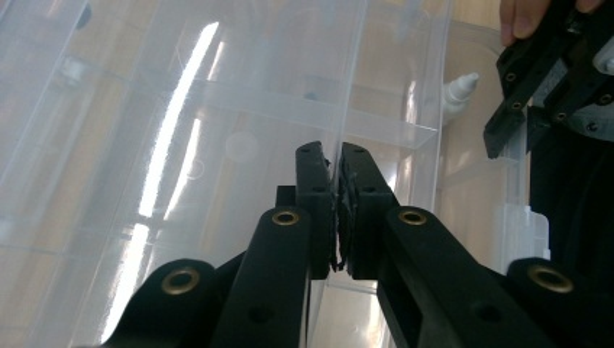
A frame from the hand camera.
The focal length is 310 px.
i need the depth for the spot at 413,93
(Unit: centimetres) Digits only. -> 33.2
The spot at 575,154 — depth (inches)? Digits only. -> 14.5
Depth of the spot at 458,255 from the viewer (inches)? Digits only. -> 2.4
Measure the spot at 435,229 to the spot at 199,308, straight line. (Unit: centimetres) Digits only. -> 5.1
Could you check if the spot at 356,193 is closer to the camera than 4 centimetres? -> no
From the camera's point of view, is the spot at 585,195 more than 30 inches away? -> no
